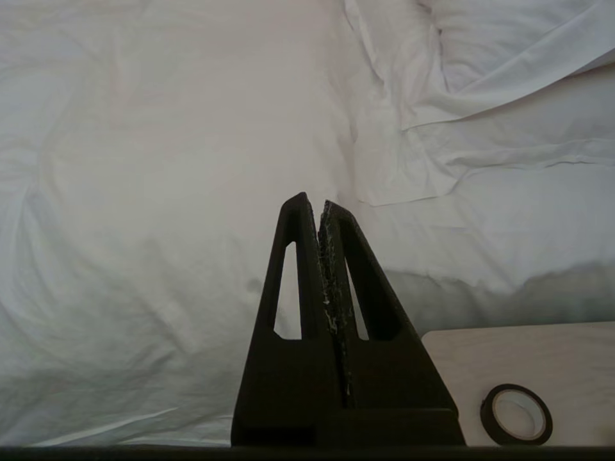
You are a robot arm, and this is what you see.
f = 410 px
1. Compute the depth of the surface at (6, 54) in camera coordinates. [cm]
66.9
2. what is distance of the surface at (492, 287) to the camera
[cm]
46.5
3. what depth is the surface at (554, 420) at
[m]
0.385
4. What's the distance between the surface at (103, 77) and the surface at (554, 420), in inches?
25.6
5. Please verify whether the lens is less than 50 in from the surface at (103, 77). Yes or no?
Yes.
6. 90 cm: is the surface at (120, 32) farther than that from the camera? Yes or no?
No.
